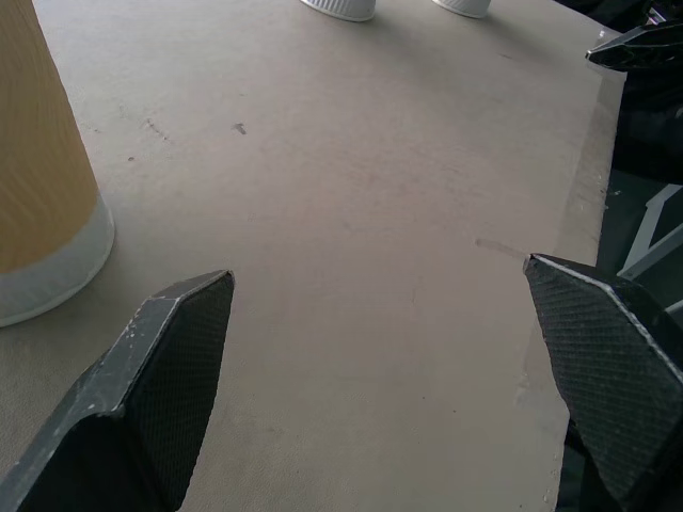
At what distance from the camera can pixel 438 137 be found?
0.24m

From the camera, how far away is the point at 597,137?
293 mm

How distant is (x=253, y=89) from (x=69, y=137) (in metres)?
0.12

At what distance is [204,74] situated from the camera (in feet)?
0.69

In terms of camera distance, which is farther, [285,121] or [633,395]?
[285,121]

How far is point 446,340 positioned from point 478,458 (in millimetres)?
39

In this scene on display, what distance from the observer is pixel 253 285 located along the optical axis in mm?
142

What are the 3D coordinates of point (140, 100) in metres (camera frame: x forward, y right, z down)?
(0.185, -0.089, -0.069)

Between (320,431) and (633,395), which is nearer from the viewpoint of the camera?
(633,395)

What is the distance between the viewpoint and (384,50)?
29.0 centimetres

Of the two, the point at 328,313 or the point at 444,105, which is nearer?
the point at 328,313

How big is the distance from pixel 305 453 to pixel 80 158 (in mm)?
105

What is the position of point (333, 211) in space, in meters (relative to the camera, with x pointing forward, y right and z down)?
(0.176, -0.004, -0.019)

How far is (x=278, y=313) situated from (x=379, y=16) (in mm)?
283

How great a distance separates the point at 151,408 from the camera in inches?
2.42

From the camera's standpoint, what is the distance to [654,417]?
61 mm

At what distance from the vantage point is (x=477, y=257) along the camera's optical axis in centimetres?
18.3

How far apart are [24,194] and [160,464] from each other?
0.08 m

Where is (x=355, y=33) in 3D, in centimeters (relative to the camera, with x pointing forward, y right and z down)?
(29.4, 0.8, -15.6)

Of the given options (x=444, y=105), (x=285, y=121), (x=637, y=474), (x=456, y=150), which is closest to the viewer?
(x=637, y=474)

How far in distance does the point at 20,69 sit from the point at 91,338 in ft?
0.22

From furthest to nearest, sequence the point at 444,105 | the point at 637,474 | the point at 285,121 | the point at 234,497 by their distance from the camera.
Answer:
the point at 444,105
the point at 285,121
the point at 234,497
the point at 637,474

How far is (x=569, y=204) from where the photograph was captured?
23.1 centimetres
